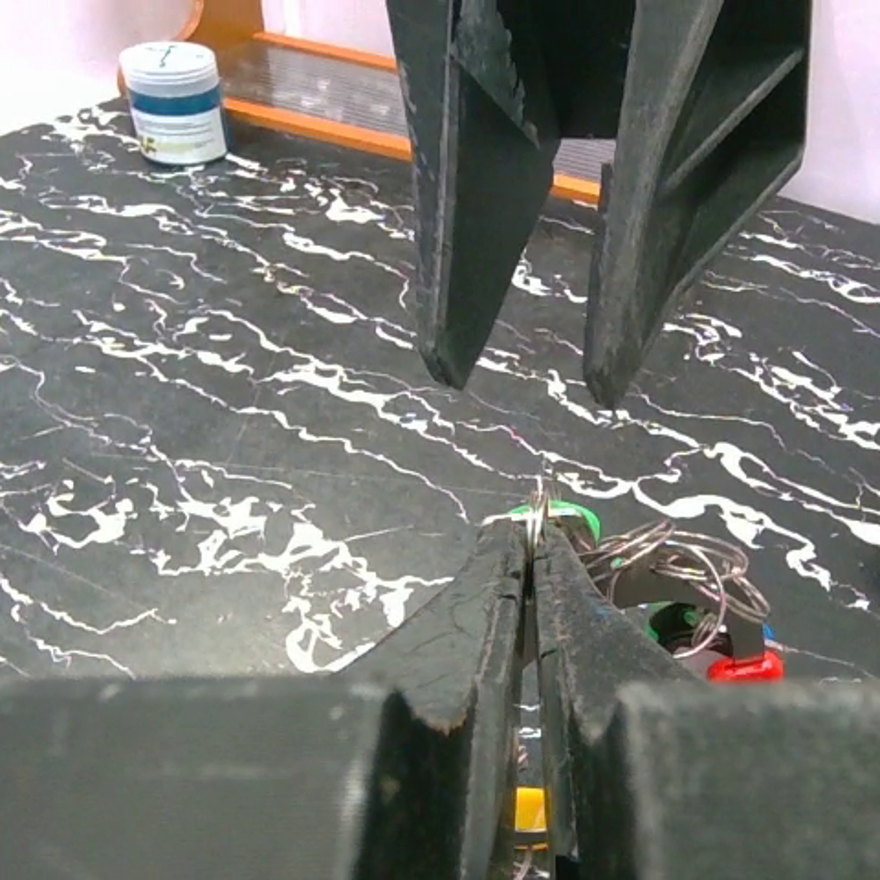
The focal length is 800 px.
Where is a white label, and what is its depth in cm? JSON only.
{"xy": [180, 138], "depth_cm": 57.8}
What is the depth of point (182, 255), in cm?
49.8
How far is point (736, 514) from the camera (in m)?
0.374
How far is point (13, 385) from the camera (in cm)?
39.3
